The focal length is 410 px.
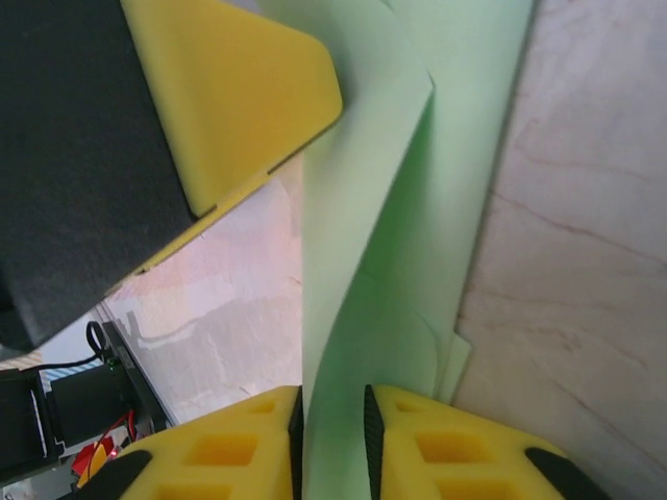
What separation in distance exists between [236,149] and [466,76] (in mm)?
39

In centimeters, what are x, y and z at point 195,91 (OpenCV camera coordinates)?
(-2.0, -2.4, 6.0)

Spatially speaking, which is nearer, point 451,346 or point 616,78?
point 616,78

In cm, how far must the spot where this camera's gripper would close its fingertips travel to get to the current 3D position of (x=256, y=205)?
6.7

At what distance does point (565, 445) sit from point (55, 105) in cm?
9.2

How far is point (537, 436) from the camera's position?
68mm

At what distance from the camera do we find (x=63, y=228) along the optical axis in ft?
0.20

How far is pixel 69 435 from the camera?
1.136ft

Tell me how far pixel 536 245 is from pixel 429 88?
32 millimetres

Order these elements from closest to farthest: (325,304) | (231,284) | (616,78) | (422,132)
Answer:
1. (616,78)
2. (422,132)
3. (325,304)
4. (231,284)

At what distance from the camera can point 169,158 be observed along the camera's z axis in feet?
0.20

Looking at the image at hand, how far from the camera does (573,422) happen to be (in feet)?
0.21

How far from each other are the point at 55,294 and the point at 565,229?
0.252 feet

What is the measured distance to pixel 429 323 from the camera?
80 mm

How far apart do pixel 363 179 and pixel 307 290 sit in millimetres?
39

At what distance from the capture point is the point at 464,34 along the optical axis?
64 mm

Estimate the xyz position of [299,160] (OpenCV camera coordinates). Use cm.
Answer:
(-0.8, -2.4, 10.7)

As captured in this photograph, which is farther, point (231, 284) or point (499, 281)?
point (231, 284)

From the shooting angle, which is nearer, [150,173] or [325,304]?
[150,173]

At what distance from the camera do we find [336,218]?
0.10 m

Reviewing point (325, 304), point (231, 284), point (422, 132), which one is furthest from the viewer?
point (231, 284)

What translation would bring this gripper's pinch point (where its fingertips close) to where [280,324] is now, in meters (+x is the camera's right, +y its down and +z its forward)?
(-0.017, -0.011, 0.041)

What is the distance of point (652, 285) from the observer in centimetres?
5.1

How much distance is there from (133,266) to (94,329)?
0.44m

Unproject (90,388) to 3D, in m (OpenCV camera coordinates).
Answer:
(-0.215, 0.123, 0.365)

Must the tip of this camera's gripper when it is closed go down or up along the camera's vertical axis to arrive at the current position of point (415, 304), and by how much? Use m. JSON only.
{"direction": "up", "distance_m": 0.024}

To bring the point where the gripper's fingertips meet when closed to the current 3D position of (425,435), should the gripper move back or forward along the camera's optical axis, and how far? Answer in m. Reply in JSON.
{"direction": "back", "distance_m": 0.024}
